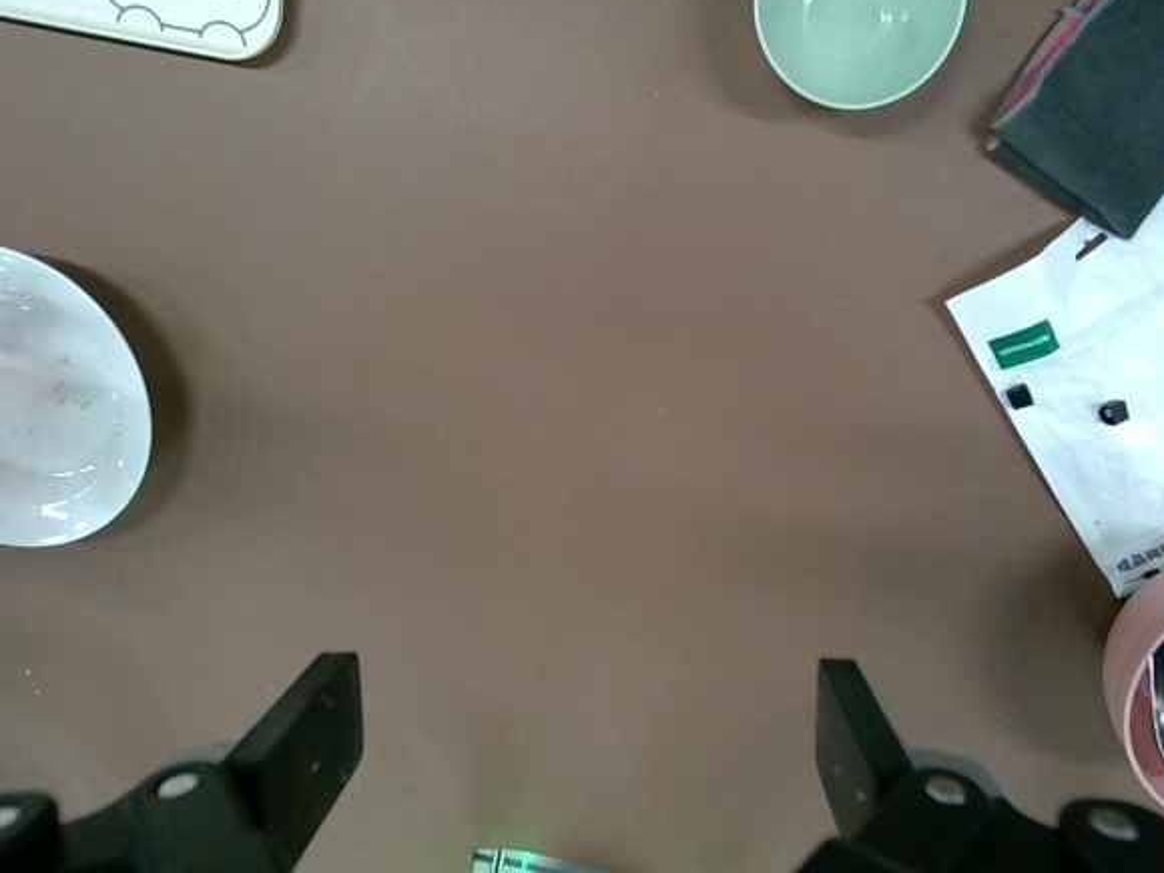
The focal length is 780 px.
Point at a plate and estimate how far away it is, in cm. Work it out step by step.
Pixel: (73, 392)
Edges: (76, 285), (76, 538)
Span in the image = 538 - 285 = 253 px
Real span: about 19.0 cm
Depth = focal length * real span / span in the image = 780 * 19.0 / 253 = 58.6 cm
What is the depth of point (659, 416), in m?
0.562
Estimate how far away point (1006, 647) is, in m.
0.590
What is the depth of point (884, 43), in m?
0.481
